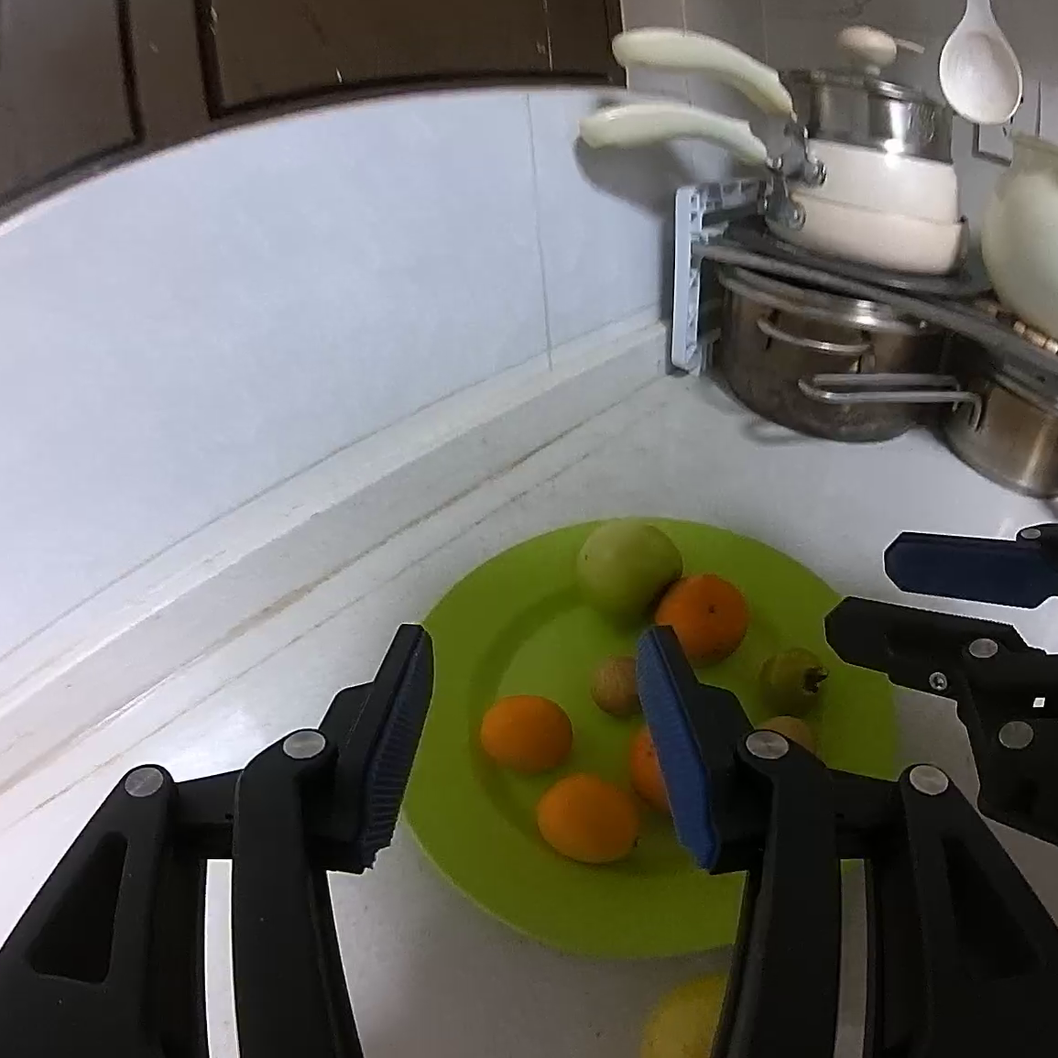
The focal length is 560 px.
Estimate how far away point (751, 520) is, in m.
0.332
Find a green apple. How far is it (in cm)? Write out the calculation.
Location: (630, 561)
Endpoints: (591, 603), (658, 528)
Size in the image = sqrt((658 - 591)^2 + (603 - 528)^2) = 101 px
Actual size ≈ 4.7 cm
Distance from the camera = focal length * actual size / size in the image = 560 * 4.7 / 101 = 26.1 cm
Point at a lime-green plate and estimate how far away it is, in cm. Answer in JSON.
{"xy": [513, 627], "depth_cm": 26.9}
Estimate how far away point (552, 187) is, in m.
0.335
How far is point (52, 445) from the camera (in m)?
0.188
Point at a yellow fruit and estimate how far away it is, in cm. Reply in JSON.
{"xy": [523, 731], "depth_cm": 20.3}
